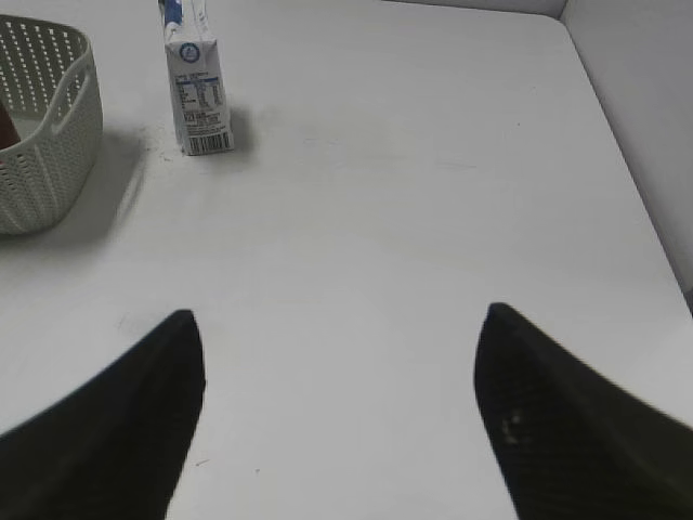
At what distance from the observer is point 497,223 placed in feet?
1.393

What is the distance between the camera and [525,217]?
43.1 centimetres

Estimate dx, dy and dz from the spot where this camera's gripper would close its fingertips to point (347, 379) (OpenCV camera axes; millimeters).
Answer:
(0, 62, 211)

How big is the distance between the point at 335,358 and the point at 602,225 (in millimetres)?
247

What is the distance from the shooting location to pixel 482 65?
0.565 meters

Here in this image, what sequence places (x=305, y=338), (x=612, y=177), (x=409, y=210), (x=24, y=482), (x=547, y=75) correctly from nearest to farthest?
1. (x=24, y=482)
2. (x=305, y=338)
3. (x=409, y=210)
4. (x=612, y=177)
5. (x=547, y=75)

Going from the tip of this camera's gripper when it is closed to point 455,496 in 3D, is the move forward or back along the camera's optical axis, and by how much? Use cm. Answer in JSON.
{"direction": "forward", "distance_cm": 17.3}

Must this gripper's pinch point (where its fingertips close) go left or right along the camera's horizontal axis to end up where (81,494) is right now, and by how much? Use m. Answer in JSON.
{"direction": "left", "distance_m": 0.033}

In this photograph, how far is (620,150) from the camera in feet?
1.684

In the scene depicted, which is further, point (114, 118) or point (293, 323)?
point (114, 118)

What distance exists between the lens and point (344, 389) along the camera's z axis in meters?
0.328

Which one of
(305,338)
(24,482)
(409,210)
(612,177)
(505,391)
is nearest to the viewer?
(24,482)

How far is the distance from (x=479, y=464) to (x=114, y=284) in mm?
260

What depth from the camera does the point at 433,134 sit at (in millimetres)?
489

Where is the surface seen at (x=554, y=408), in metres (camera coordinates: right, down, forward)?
(0.032, 0.026, 0.083)

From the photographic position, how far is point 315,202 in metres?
0.426

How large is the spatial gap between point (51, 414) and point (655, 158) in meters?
0.501

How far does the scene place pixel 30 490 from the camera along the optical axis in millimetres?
61

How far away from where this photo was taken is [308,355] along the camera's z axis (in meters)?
0.340

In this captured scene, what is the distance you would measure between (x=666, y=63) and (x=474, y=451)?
14.42 inches

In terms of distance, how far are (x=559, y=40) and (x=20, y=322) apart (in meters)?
0.590

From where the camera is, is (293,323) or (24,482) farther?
(293,323)

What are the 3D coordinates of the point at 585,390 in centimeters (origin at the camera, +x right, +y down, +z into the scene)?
(3.7, 2.3, 8.3)

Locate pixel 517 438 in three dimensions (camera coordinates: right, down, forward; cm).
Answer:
(3.1, 3.7, 10.0)

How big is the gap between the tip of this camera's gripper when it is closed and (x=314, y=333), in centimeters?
23.3

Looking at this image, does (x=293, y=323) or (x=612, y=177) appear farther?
(x=612, y=177)

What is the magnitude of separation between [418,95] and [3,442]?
49.6 centimetres
